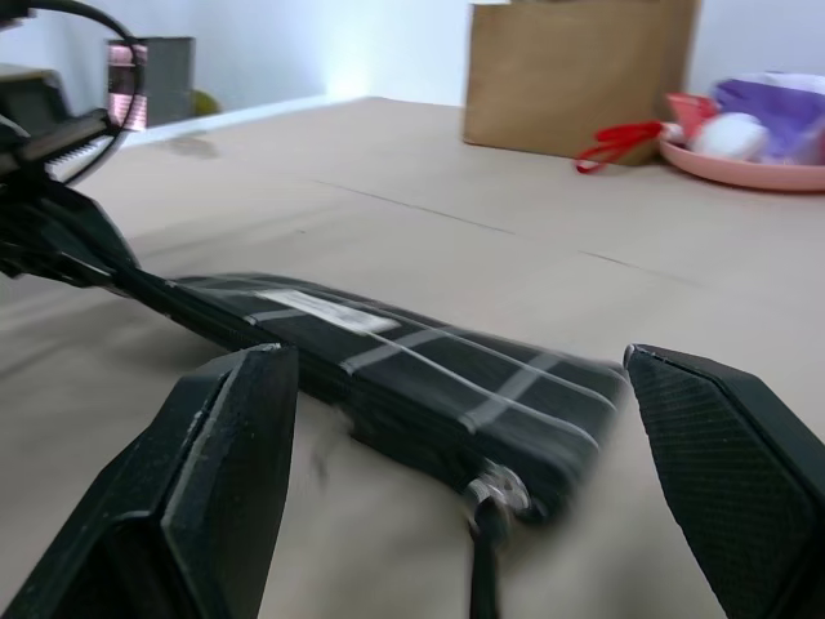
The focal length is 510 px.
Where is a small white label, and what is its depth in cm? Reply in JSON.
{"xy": [356, 321], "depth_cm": 20.2}
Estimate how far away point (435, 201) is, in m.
0.44
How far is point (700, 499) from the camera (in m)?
0.08
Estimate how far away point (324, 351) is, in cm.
16.8
